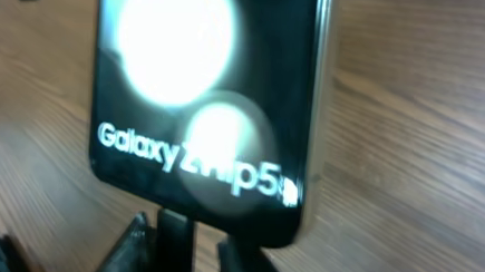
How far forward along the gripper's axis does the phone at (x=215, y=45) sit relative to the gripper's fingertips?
0.3 inches
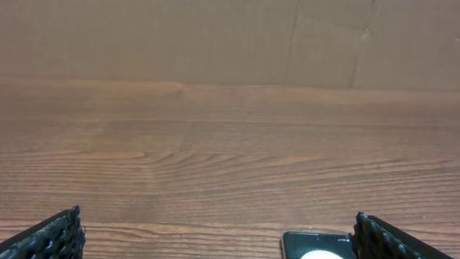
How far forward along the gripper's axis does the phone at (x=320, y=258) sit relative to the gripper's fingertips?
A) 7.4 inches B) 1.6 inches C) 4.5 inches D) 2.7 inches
C) 4.5 inches
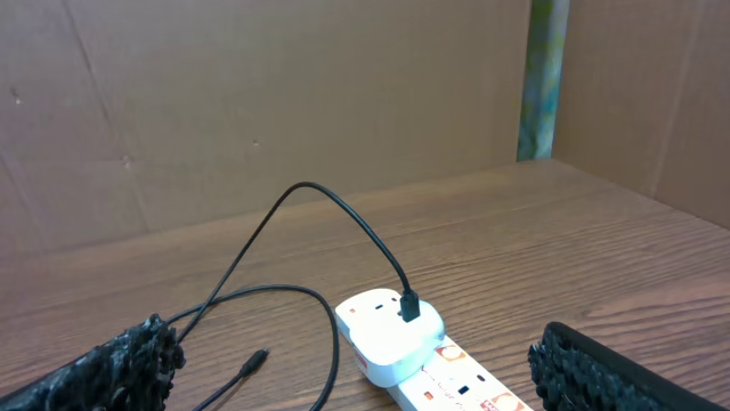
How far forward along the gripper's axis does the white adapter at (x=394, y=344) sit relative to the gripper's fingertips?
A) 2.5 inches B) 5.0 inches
B) 5.0 inches
